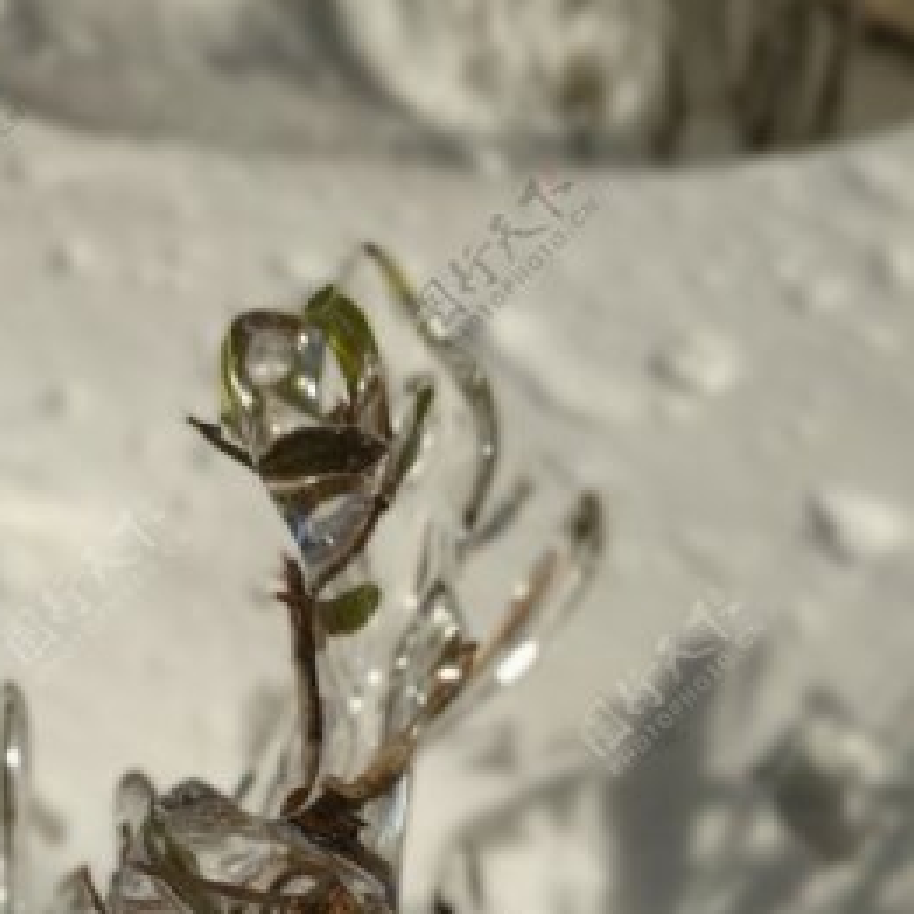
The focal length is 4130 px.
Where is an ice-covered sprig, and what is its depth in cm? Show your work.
Location: (344, 520)
Edges: (365, 253), (393, 856)
Apparent size = sqrt((393 - 365)^2 + (856 - 253)^2) = 604 px
Physical size ≈ 8.0 cm
Distance = focal length * physical size / apparent size = 4130 * 8.0 / 604 = 54.7 cm
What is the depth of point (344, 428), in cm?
51.5
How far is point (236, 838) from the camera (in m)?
0.50
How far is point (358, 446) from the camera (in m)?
0.52
